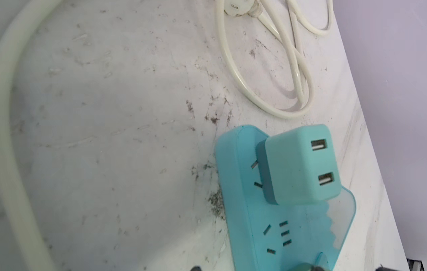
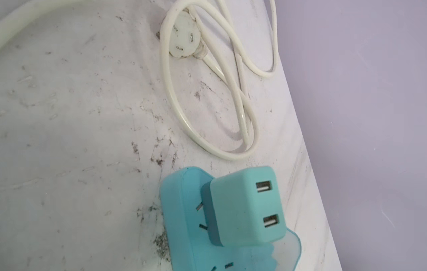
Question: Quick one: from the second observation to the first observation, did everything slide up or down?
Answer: up

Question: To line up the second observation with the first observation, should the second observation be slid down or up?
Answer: up

